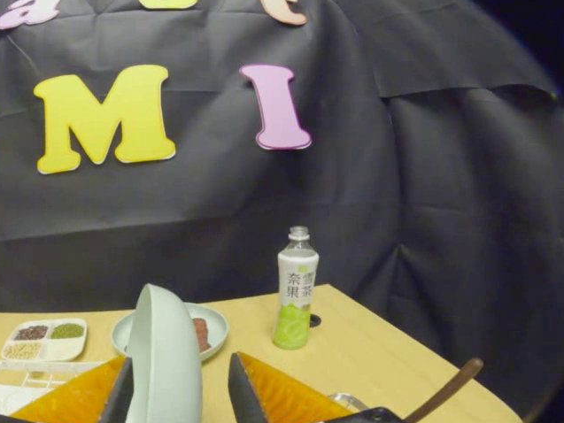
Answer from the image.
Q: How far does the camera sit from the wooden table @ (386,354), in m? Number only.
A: 0.400
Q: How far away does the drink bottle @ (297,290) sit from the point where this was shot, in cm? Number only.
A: 40.7
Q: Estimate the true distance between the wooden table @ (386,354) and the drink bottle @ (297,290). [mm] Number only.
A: 213
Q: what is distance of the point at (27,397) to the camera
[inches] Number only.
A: 6.6
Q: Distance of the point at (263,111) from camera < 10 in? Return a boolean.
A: false
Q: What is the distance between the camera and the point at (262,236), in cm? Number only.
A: 72.6
